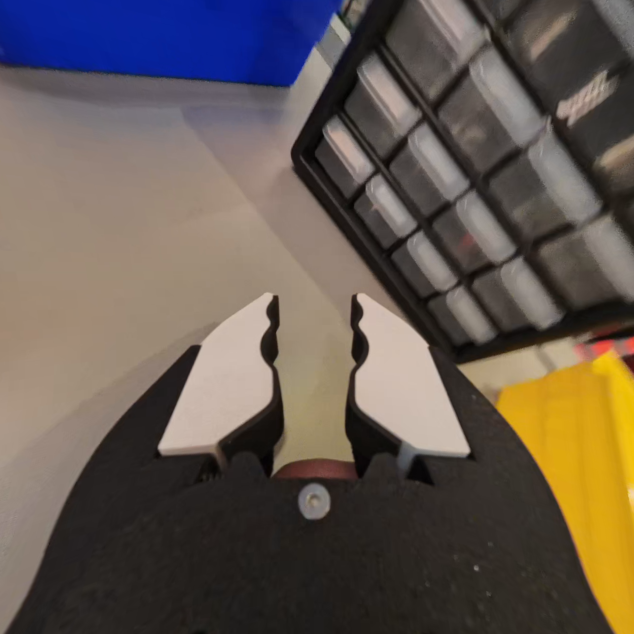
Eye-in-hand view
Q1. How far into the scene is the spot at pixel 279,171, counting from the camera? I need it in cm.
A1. 25.0

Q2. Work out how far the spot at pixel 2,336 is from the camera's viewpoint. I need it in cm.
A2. 11.1

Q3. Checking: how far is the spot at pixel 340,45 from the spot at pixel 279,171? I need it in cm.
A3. 40.5

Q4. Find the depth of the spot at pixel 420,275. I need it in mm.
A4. 252

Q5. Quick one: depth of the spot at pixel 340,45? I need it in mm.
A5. 462

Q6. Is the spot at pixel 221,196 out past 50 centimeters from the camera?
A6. No

